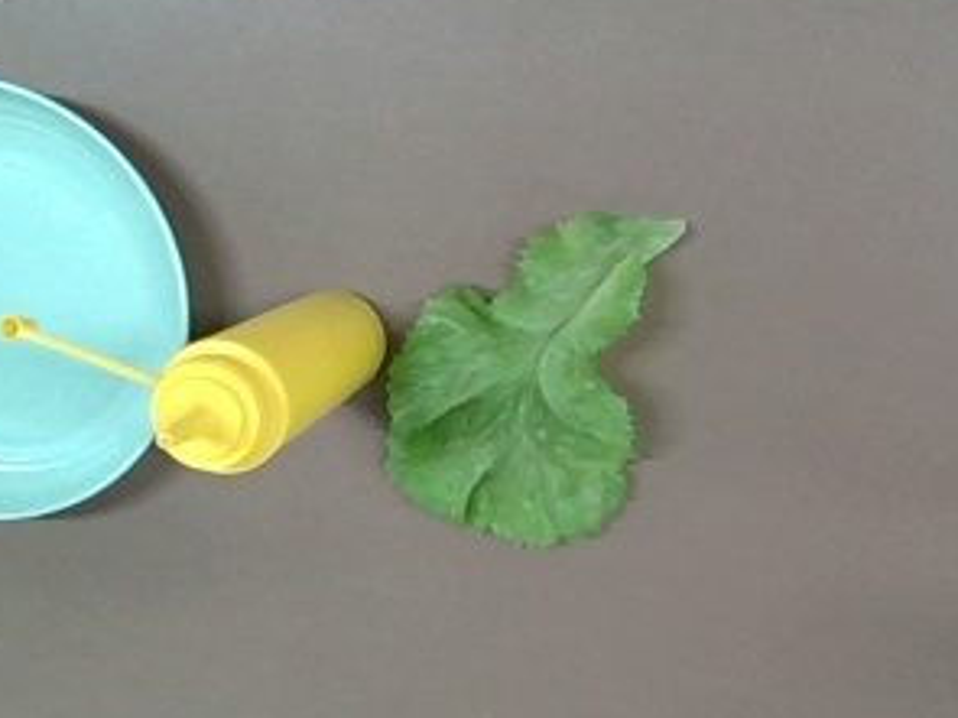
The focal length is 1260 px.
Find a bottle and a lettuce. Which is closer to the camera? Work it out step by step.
Bottle: at (264, 384), depth ≈ 42.7 cm
Lettuce: at (527, 384), depth ≈ 55.2 cm
Depths: 42.7 < 55.2
Closer: bottle
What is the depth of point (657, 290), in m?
0.555
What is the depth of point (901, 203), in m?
0.541
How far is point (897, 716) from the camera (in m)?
0.586
